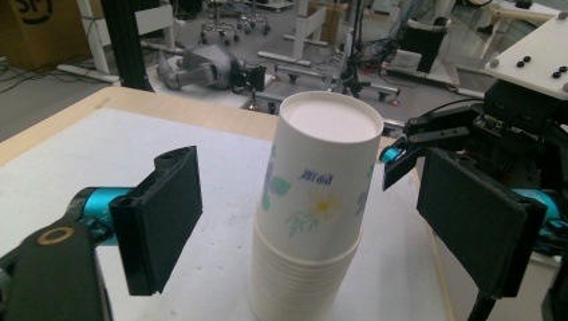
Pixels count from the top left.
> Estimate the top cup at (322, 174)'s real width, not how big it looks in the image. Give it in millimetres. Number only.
53
